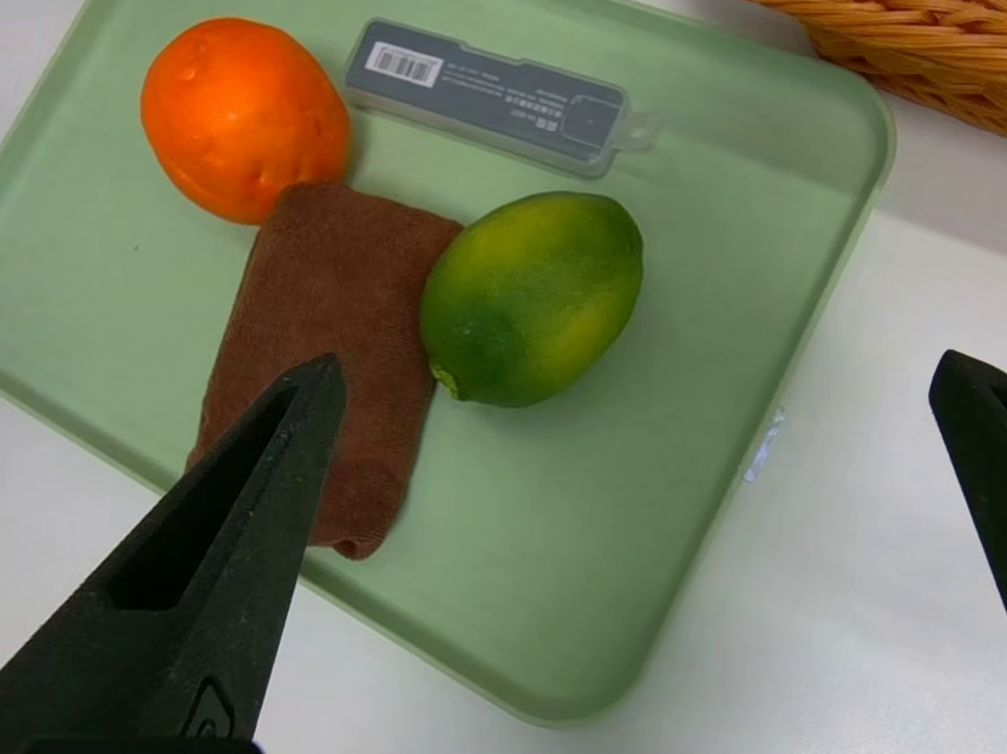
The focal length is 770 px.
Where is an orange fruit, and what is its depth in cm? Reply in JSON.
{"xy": [246, 113], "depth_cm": 27.6}
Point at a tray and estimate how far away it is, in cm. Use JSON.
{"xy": [518, 583], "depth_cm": 28.8}
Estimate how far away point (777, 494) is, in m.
0.278
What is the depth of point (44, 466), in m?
0.342
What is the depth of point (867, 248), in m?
0.291
